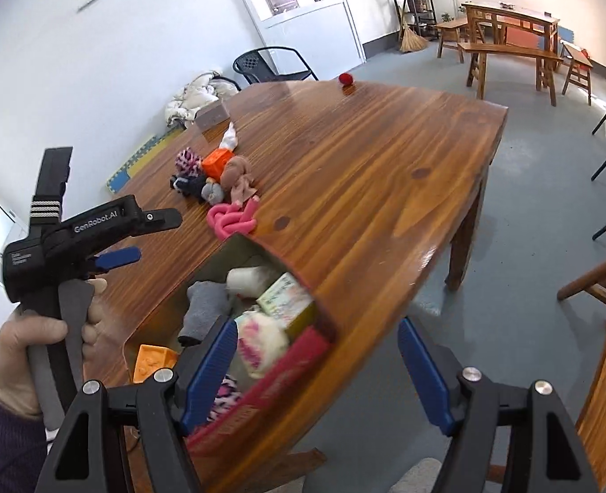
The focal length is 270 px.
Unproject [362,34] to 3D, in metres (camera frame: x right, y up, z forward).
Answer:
(0.639, 2.394, 2.334)

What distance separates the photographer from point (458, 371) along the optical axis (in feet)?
0.23

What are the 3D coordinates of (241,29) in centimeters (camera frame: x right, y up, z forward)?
(-52.2, 174.1, 163.8)

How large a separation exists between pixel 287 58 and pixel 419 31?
2069 mm

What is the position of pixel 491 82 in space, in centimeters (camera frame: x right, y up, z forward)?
(158.3, 141.0, 158.1)

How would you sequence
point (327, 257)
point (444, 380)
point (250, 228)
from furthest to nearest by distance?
1. point (250, 228)
2. point (327, 257)
3. point (444, 380)

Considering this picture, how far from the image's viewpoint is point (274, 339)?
221 millimetres

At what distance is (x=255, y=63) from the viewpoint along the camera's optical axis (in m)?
1.76

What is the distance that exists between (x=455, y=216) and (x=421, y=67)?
2670mm

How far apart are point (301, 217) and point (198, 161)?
27.4 centimetres

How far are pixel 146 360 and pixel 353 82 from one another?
28.66 inches

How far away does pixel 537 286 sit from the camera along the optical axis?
0.74 meters

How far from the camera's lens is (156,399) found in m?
0.06

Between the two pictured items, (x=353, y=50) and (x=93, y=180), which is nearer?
(x=93, y=180)

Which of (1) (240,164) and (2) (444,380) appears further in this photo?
(1) (240,164)

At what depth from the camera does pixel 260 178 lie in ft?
1.51

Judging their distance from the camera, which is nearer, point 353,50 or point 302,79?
point 302,79

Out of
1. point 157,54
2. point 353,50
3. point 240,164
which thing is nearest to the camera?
point 240,164

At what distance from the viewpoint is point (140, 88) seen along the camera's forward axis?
1.42 m

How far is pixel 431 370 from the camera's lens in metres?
0.07

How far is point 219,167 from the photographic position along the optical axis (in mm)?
470

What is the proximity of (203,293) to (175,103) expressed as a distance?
5.845 ft

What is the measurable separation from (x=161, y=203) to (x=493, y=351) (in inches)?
42.04
